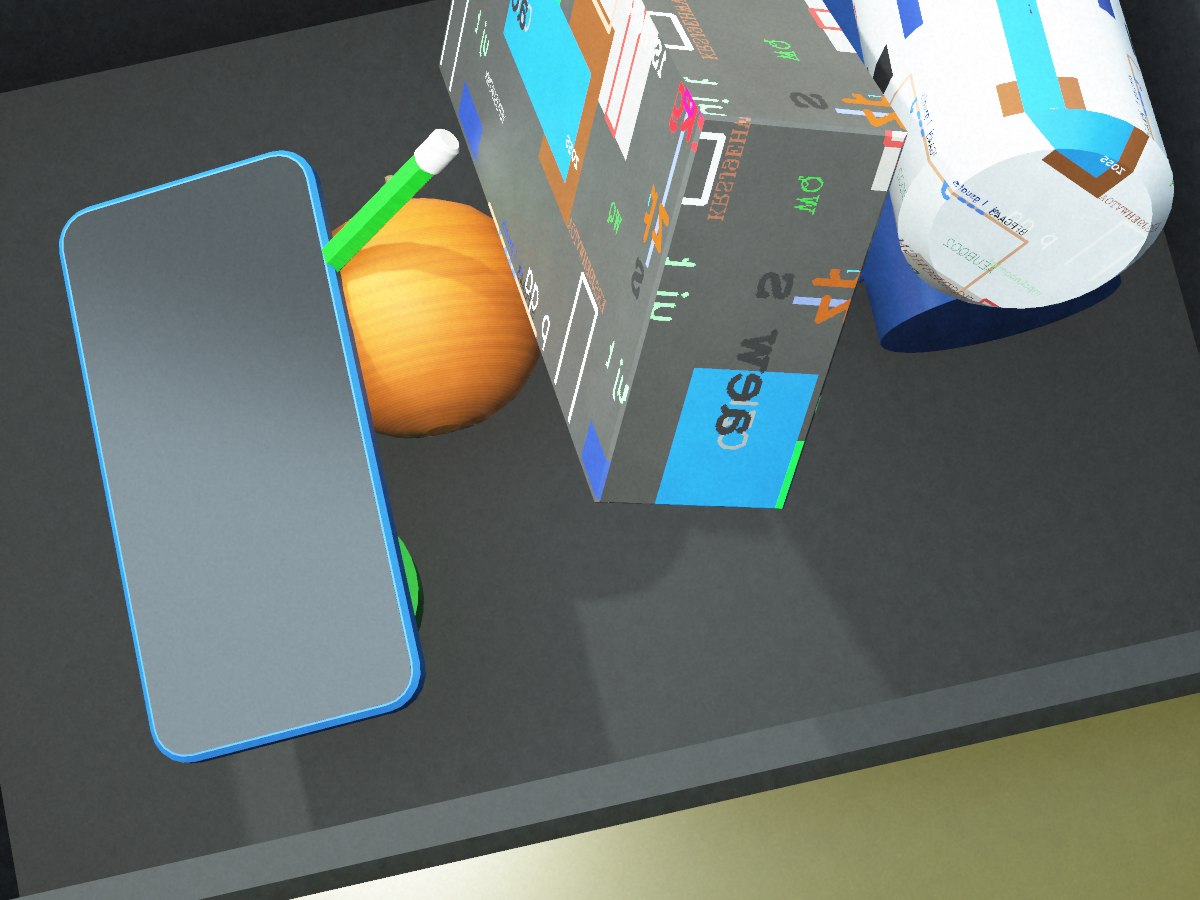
**Question:** Okay, the phone at (239, 461) versus the box at (677, 222): which one's closer to the camera? Reply in plain English.
**Answer:** The box is the nearer one.

**Question:** Can you tell how far point (391, 411) is from the camera? [inches] Reply in plain English.
**Answer:** The depth is 24.7 inches.

**Question:** please estimate depth for point (852, 32)
[inches] Reply in plain English.
**Answer:** Approximately 25.2 inches.

**Question:** Point (1133, 271) — depth? [inches] Reply in plain English.
**Answer:** 26.9 inches, roughly.

**Question:** How far back from the lens is point (514, 699)? [inches] Reply in plain English.
**Answer:** 26.0 inches, roughly.

